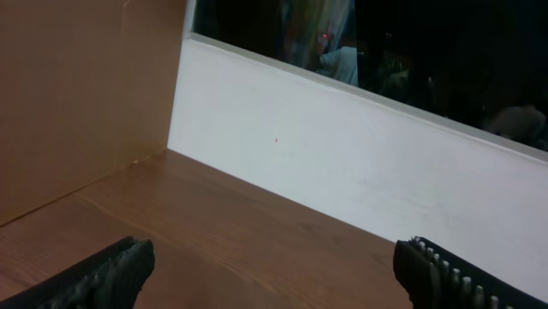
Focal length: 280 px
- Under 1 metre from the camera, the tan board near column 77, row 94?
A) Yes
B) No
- A) Yes
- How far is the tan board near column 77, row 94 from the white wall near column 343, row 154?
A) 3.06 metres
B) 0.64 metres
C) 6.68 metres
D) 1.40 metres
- B) 0.64 metres
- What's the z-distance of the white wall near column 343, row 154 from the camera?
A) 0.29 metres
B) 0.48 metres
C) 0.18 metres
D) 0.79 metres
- D) 0.79 metres
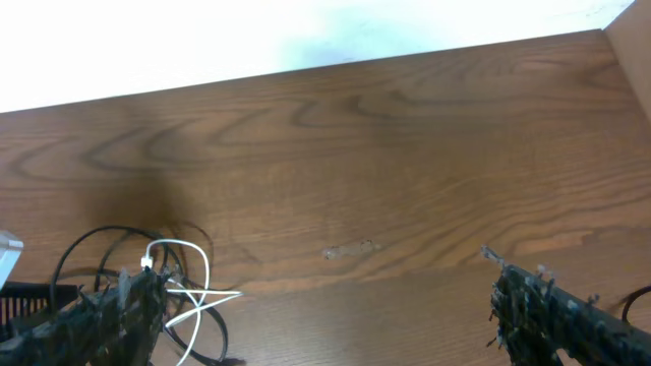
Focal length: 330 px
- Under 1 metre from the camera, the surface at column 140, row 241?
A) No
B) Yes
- B) Yes
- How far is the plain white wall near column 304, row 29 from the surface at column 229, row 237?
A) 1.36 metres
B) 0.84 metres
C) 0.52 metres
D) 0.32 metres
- D) 0.32 metres
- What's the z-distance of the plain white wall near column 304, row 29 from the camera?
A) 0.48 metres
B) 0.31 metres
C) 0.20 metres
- A) 0.48 metres
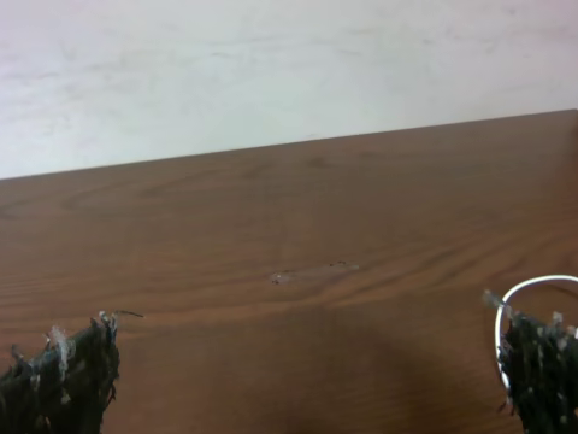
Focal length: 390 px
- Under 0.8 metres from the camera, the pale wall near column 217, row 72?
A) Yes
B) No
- A) Yes
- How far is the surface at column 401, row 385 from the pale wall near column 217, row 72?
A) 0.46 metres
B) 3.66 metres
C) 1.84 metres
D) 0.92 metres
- A) 0.46 metres
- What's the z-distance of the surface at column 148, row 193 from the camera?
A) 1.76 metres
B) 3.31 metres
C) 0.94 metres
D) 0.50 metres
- D) 0.50 metres
